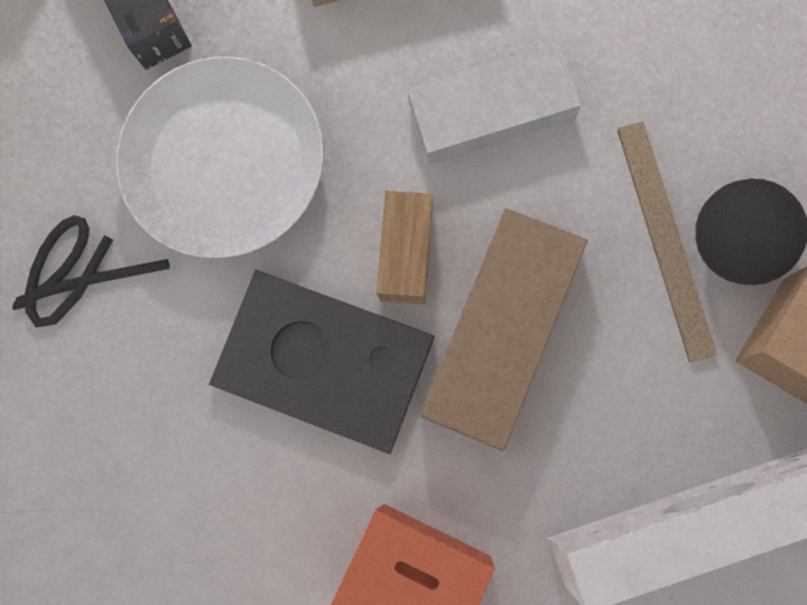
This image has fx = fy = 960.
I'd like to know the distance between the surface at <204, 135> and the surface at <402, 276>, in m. 0.149 meters
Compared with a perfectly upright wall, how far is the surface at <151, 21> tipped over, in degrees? 90°
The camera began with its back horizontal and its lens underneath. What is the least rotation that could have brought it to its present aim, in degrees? 10°
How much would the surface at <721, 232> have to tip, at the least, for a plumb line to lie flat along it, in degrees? 41°
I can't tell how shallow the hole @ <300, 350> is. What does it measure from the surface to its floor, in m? 0.006 meters
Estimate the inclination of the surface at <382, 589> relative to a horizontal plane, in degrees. 0°
